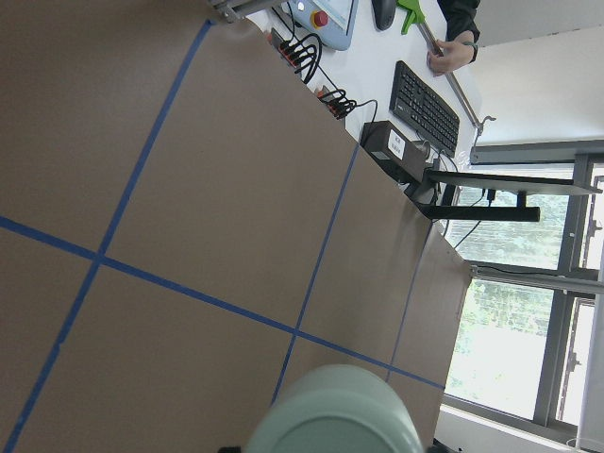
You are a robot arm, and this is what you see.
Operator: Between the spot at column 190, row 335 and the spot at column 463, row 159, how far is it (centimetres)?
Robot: The distance is about 129.2cm.
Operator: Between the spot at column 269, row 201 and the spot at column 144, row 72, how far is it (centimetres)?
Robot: The distance is about 27.1cm.
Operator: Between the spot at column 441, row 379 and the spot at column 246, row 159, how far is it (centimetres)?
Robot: The distance is about 100.4cm.
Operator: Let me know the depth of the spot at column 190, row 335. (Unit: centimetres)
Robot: It's roughly 61.9cm from the lens.
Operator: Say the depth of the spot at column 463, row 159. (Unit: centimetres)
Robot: 159.4cm or so.
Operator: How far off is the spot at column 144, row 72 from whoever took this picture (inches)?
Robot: Maybe 21.2in.
